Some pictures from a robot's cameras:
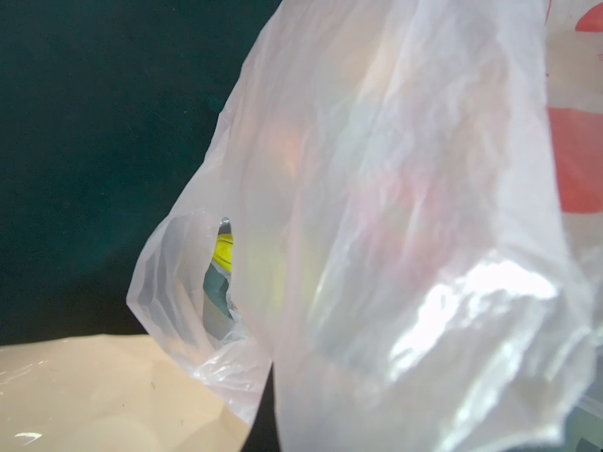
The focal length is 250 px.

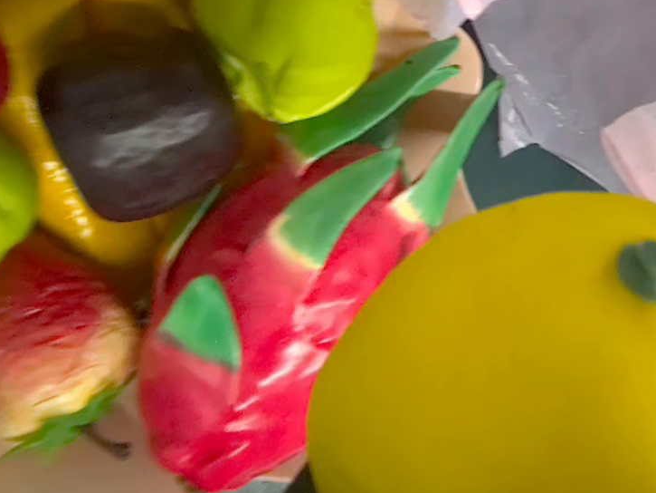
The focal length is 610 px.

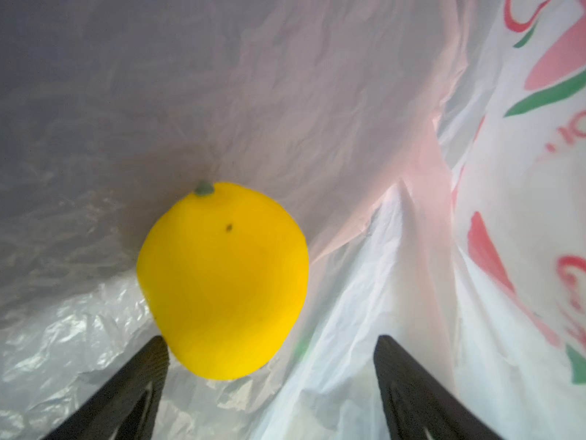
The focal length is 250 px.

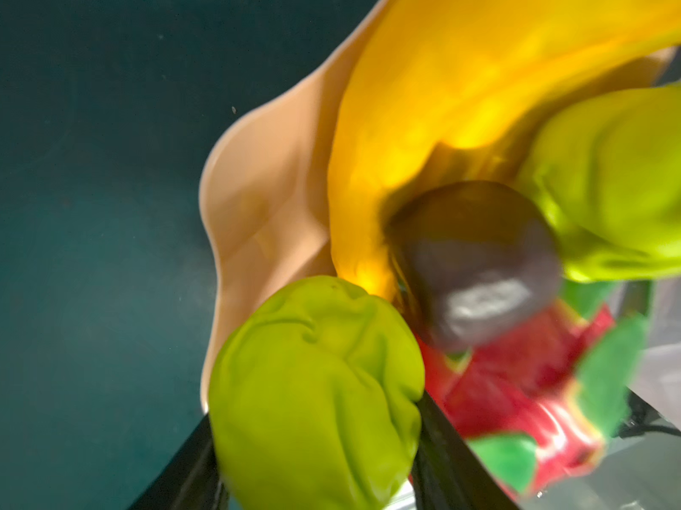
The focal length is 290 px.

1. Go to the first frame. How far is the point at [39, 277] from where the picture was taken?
Depth: 168mm.
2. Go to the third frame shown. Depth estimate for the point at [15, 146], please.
I'd estimate 61mm.
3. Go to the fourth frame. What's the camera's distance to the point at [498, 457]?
That's 113mm.
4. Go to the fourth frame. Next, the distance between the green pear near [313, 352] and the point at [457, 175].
Best guess: 83mm.
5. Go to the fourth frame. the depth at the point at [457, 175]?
Around 112mm.
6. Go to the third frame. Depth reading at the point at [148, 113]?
That's 80mm.
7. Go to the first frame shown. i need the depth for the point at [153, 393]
About 197mm.
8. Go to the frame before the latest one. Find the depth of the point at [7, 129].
59mm.
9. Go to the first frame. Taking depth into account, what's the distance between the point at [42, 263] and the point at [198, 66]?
Roughly 180mm in a straight line.
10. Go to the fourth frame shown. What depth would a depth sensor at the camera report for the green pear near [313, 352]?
Somewhere near 71mm.
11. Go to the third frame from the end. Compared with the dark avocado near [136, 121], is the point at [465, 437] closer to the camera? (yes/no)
yes
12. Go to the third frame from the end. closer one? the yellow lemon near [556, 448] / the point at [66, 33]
Should be the yellow lemon near [556, 448].
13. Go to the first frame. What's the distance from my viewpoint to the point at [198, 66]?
Looks like 202mm.
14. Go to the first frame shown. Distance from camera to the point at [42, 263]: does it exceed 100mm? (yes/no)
yes
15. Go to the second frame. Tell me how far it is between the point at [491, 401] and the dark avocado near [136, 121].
It's about 174mm.
